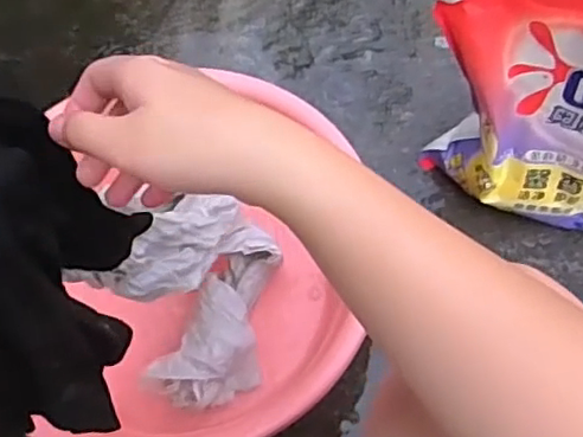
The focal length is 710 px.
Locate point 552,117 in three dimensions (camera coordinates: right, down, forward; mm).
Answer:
(275, -105, 731)

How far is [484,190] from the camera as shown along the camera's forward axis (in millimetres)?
816

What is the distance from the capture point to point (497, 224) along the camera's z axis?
85.8cm

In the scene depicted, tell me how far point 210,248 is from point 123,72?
32.1 cm

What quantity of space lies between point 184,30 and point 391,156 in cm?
33.6

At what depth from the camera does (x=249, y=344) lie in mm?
817

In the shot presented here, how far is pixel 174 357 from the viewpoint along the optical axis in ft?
2.553

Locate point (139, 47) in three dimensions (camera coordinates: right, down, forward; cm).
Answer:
(-20.2, -22.7, 98.5)

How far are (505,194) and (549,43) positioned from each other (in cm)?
20.7

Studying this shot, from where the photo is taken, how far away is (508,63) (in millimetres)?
693

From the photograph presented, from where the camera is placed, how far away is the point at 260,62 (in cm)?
97.9

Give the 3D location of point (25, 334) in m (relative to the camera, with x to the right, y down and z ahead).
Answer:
(-0.135, 0.060, 0.367)

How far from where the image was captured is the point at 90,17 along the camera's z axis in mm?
1009

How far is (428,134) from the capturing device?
94.2 cm

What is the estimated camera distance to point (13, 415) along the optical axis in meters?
0.381

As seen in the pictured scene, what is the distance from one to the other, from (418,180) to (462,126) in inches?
4.02
